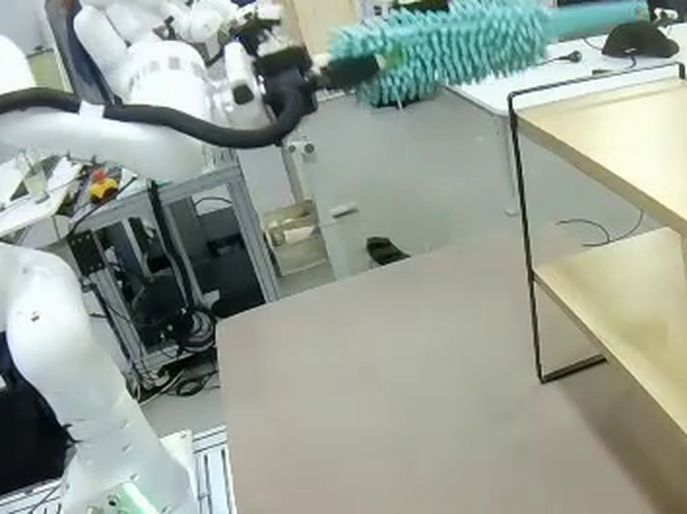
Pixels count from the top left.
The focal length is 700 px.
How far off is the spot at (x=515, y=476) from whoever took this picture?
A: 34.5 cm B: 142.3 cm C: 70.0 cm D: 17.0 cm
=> C
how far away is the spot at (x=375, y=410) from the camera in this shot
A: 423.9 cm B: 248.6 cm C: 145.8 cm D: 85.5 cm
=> D
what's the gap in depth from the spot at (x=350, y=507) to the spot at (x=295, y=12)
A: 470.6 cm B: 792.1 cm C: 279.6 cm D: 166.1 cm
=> D
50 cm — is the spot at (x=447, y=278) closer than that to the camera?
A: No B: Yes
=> A
